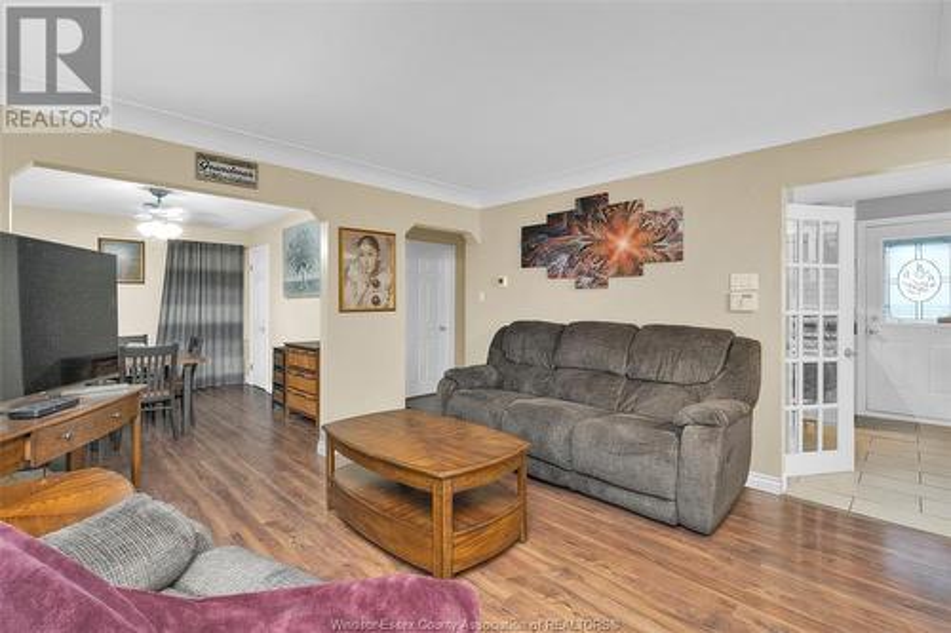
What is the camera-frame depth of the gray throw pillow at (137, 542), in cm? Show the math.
Edges: (42, 537), (211, 543)
Real size parallel to the image plane ≈ 39.5 cm
Size in pixels = √((211 − 42)² + (543 − 537)²) = 169 px
Focal length ≈ 450 px
Depth = focal length × real size ÷ size in pixels = 450 × 39.5 ÷ 169 = 105.2 cm
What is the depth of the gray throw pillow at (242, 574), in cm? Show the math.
Edges: (165, 590), (314, 576)
Real size parallel to the image plane ≈ 37.0 cm
Size in pixels = √((314 − 165)² + (590 − 576)²) = 150 px
Depth = focal length × real size ÷ size in pixels = 450 × 37.0 ÷ 150 = 111.0 cm
